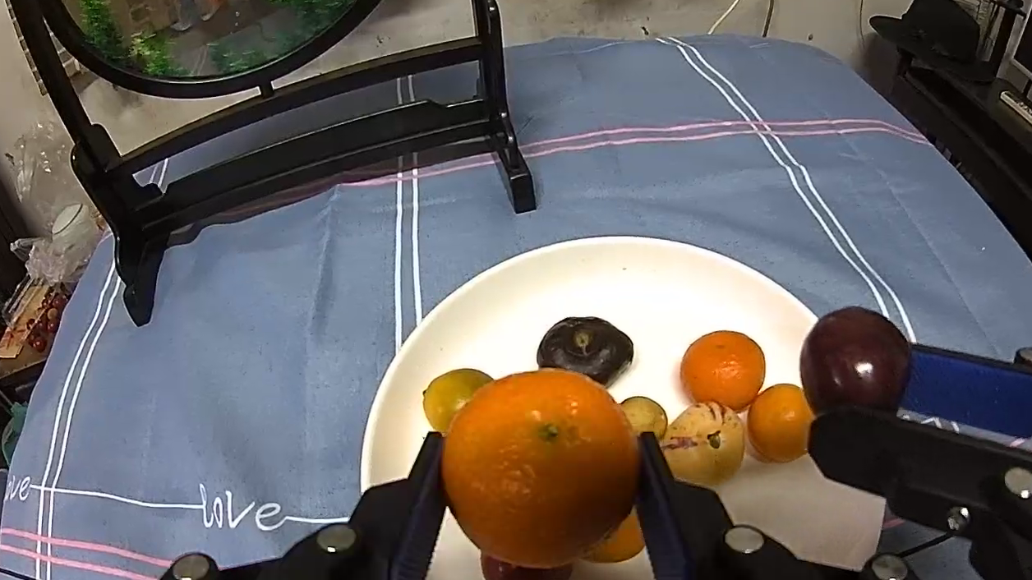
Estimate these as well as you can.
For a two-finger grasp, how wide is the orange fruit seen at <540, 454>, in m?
0.043 m.
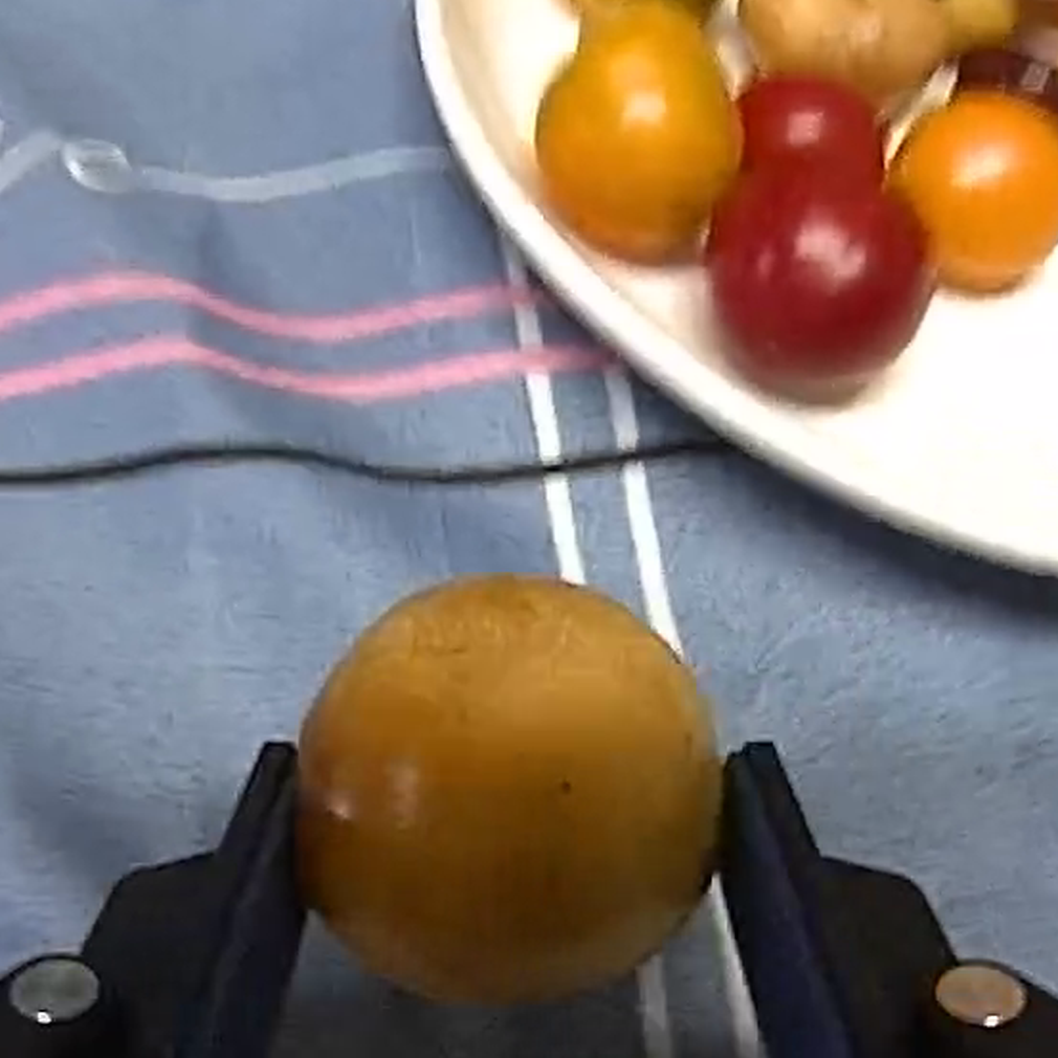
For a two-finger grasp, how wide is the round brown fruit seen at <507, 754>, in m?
0.042 m.
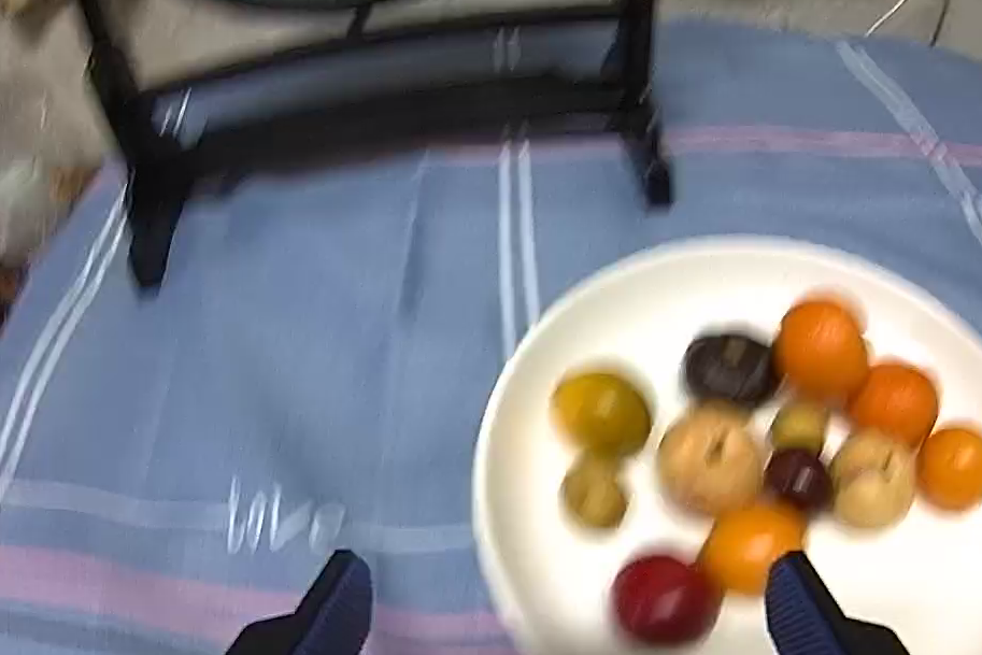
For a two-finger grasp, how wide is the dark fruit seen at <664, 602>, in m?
0.036 m.
